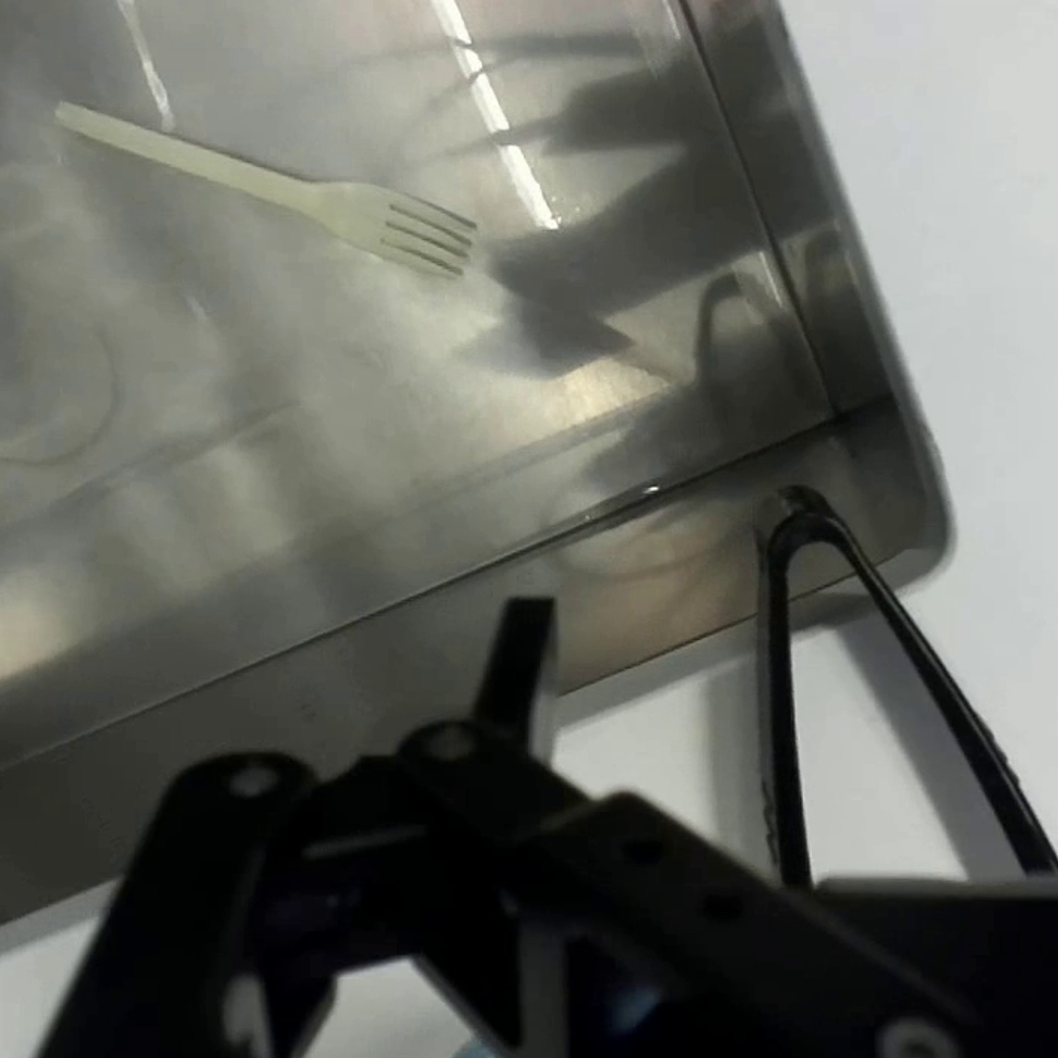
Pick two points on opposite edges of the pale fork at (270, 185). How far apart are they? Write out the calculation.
Real span ≈ 15.5 cm
Endpoints: (58, 115), (472, 253)
Span in pixels = sqrt((472 - 58)^2 + (253 - 115)^2) = 436 px
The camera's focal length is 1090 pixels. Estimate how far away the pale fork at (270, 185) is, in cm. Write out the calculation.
Distance = focal length * real span / span in pixels = 1090 * 15.5 / 436 = 38.8 cm
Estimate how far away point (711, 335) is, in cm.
43.7
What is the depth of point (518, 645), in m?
0.14
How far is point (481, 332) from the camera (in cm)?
43.0
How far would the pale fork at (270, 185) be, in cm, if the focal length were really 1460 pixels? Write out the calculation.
Distance = focal length * real span / span in pixels = 1460 * 15.5 / 436 = 51.9 cm
